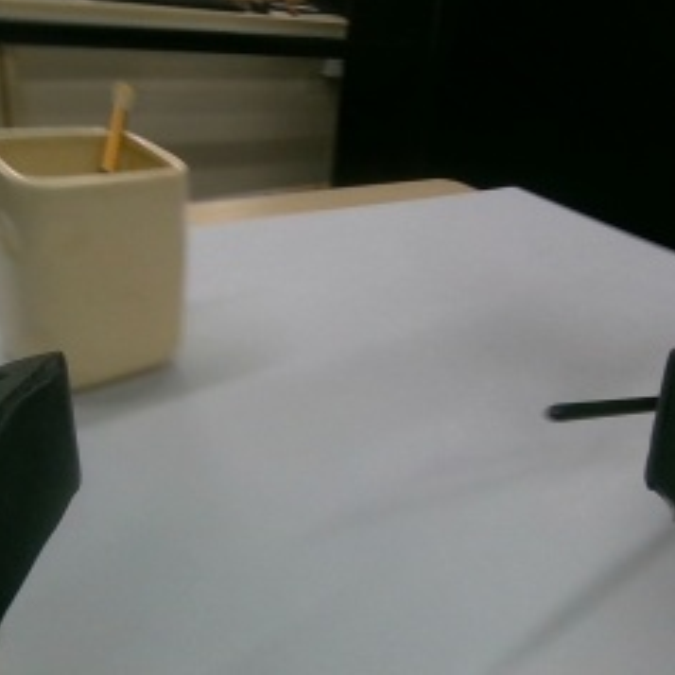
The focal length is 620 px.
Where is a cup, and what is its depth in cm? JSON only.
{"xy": [83, 228], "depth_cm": 26.2}
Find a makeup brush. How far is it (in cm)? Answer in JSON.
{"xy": [123, 95], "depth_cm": 32.3}
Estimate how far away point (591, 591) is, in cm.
24.4
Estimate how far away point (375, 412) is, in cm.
32.6
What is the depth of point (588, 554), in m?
0.260
